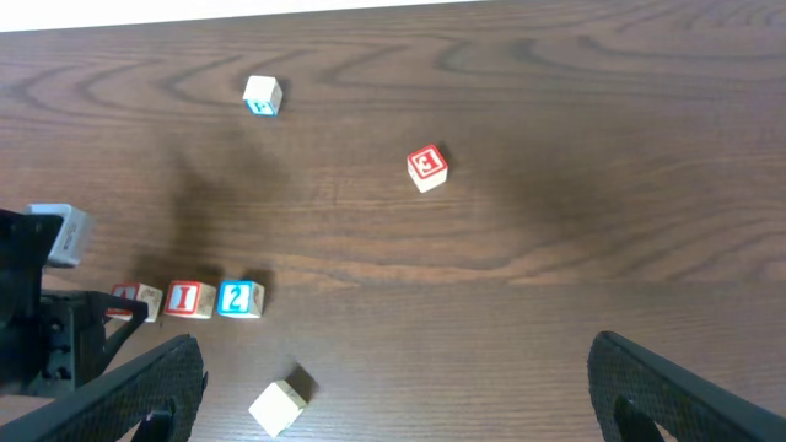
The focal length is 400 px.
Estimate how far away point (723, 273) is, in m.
0.357
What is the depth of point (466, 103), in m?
0.439
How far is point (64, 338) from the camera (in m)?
0.260
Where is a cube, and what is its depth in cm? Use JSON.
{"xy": [426, 166], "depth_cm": 38.4}
